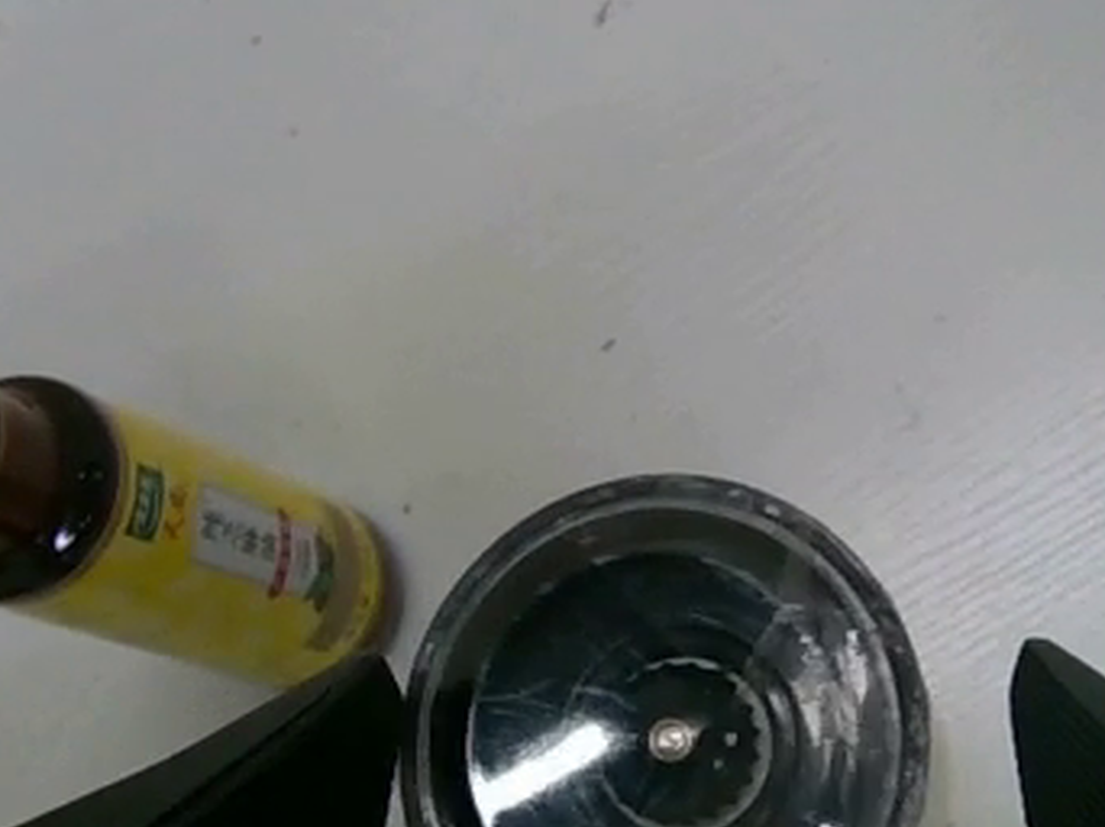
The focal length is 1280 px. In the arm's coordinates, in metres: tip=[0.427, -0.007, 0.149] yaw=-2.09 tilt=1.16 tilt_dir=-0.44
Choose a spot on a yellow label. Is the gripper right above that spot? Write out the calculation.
Yellow label: pixel (227, 566)
Where the gripper would land: (702, 676)
Offset right in the picture: about -0.100 m
Offset up in the picture: about 0.032 m
Picture right, in the arm's axes = (cos(yaw), sin(yaw)) = (cos(-2.09), sin(-2.09)) = (-0.496, -0.868)
Picture up, in the arm's axes = (-sin(yaw), cos(yaw)) = (0.868, -0.496)
Move = offset right * picture right + offset up * picture up = -0.100 * (-0.496, -0.868) + 0.032 * (0.868, -0.496) = (0.077, 0.071) m
New position = tip + move = (0.427, -0.007) + (0.077, 0.071) = (0.504, 0.064) m
Length of the move = sqrt(0.077^2 + 0.071^2) = 0.105 m
Lined up (within 0.02 m)? 0.105 >= 0.02, so no
